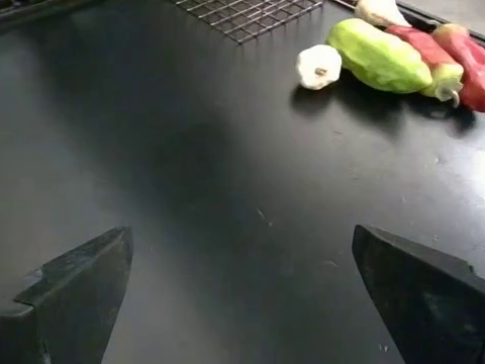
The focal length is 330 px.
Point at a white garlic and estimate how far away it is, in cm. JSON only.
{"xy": [318, 66], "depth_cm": 33.1}
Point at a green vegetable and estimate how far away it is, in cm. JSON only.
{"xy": [381, 60], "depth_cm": 32.3}
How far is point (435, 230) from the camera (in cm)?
25.5
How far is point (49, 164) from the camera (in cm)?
31.2
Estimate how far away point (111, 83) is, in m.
0.384
